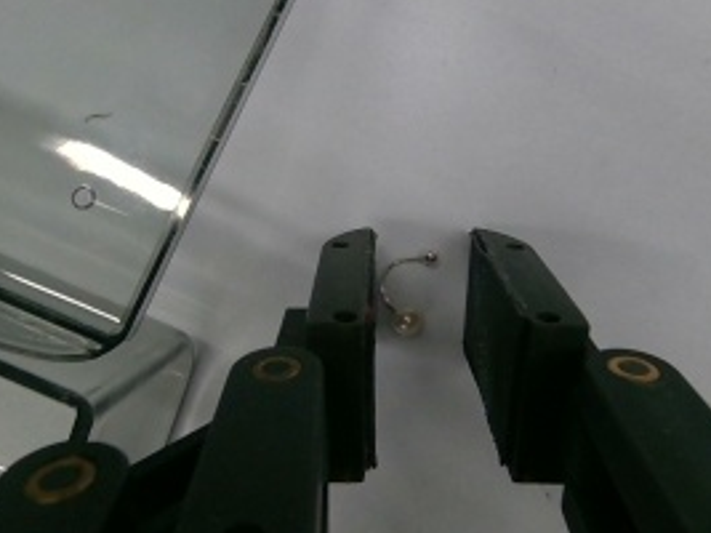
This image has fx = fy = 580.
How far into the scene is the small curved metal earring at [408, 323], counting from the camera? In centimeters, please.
Looks like 11.1 centimeters.
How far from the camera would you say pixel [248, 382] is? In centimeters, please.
Pixel [248, 382] sits about 6.5 centimeters away.
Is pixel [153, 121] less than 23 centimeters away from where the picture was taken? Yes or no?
yes
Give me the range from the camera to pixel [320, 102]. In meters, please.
Pixel [320, 102] sits about 0.106 meters away.
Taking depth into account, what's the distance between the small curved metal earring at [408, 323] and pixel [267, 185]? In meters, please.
It's about 0.038 meters.
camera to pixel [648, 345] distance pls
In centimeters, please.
Estimated at 10.7 centimeters.
